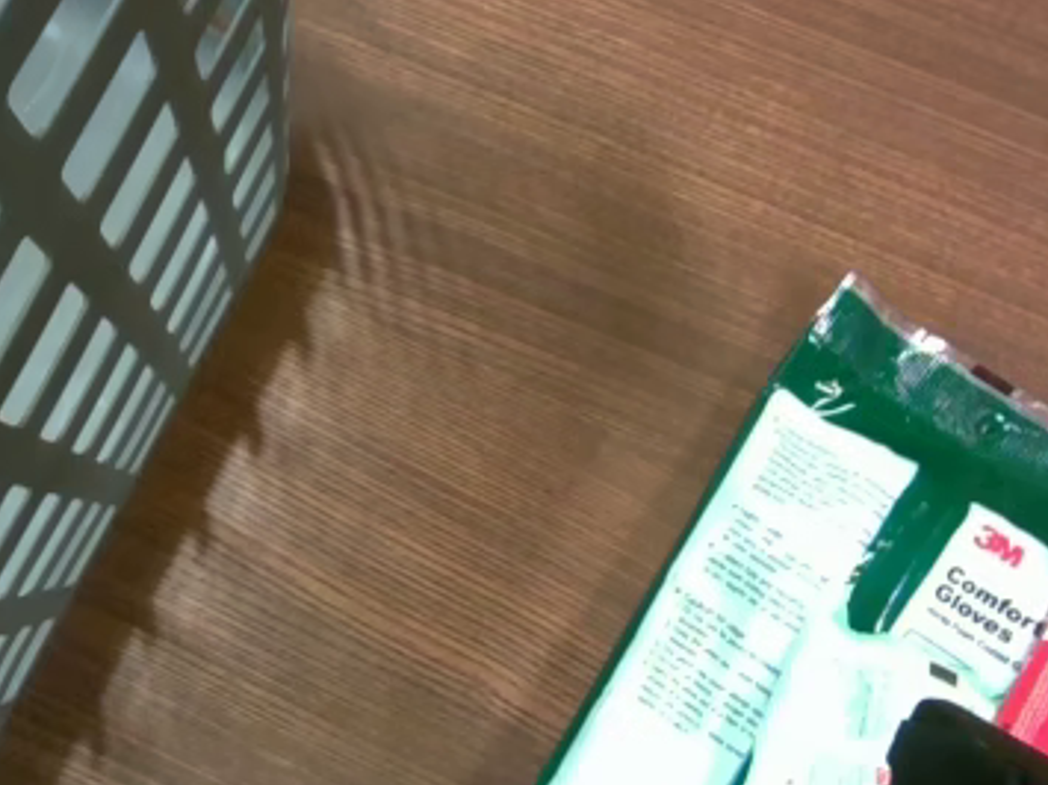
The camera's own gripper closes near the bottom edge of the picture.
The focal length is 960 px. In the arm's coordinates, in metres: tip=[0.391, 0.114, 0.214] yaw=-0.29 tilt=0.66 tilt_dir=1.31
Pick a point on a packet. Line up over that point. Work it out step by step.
Packet: pixel (898, 455)
Where the gripper would land: (405, 666)
Error right in the picture ≈ 0.165 m
Error up in the picture ≈ 0.070 m
Picture right, in the arm's axes = (cos(yaw), sin(yaw)) = (cos(-0.29), sin(-0.29)) = (0.958, -0.286)
Picture up, in the arm's axes = (-sin(yaw), cos(yaw)) = (0.286, 0.958)
Move = error right · picture right + error up · picture up = 0.165 · (0.958, -0.286) + 0.070 · (0.286, 0.958) = (0.178, 0.020) m
Goal = tip + move = (0.391, 0.114) + (0.178, 0.020) = (0.569, 0.134) m
Length of the move = √(0.178² + 0.020²) = 0.179 m
Already lined up (within 0.02 m)? 0.179 ≥ 0.02, so no
